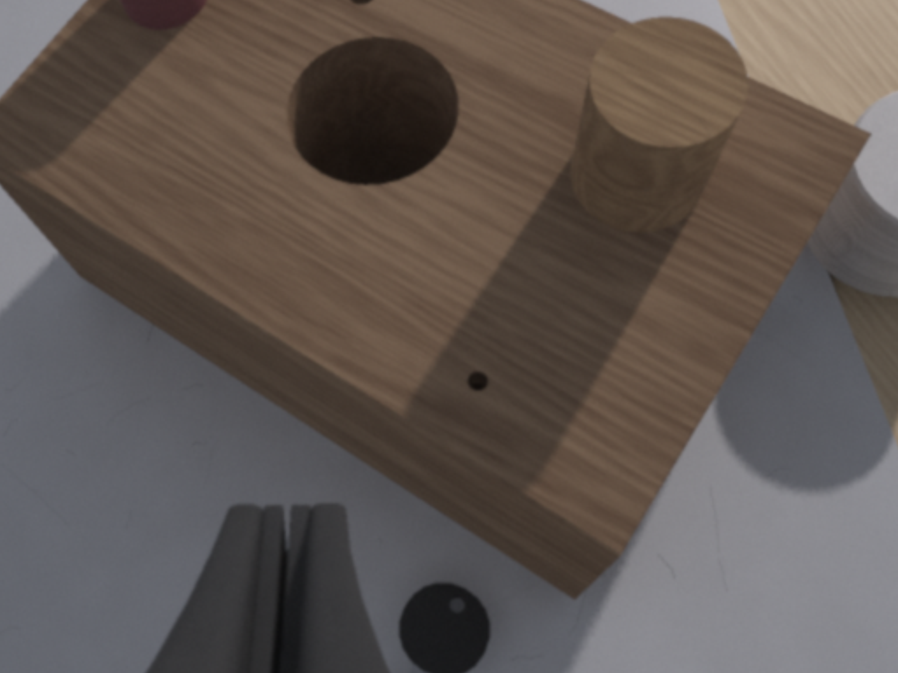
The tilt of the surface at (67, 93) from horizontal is 0°.
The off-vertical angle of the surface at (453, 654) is 90°.
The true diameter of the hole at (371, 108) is 4.0cm.
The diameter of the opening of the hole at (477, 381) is 0.4cm.
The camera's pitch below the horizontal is 69°.
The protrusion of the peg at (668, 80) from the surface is 3.4cm.
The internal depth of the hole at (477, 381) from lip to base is 0.8cm.
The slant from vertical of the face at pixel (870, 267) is 0°.
